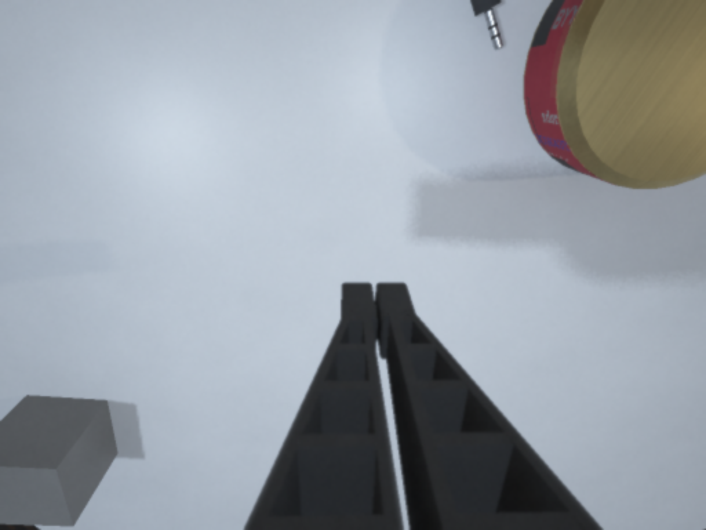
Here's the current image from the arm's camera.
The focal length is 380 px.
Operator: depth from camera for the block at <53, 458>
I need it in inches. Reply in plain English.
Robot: Its depth is about 7.2 in.
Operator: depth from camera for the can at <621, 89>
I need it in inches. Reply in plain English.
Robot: I'd say 4.9 in.
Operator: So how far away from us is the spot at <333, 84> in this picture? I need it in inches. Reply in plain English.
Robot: Estimated at 6.1 in.
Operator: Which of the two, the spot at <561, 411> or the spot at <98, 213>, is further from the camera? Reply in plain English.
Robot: That's the spot at <561, 411>.
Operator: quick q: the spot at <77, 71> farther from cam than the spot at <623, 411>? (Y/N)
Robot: N.
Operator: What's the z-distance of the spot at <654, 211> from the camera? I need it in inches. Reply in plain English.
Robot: Close to 7.1 in.
